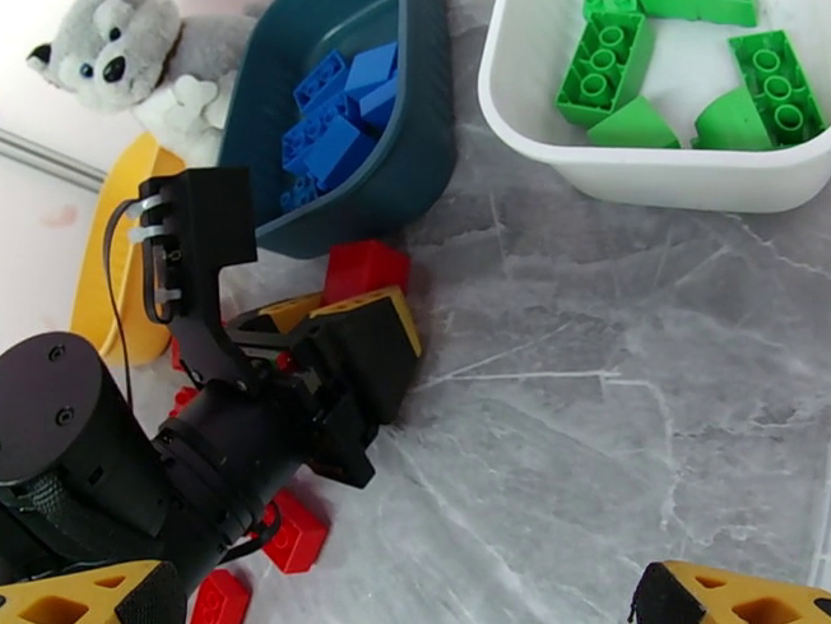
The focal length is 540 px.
**Which way does the red lego seen at column 223, row 599 travel if it's shoved inward, toward the photo's middle, left or right?**
right

**Would packing the red lego seen at column 223, row 599 away shrink the tally of items left of the gripper in the camera's view?**
yes

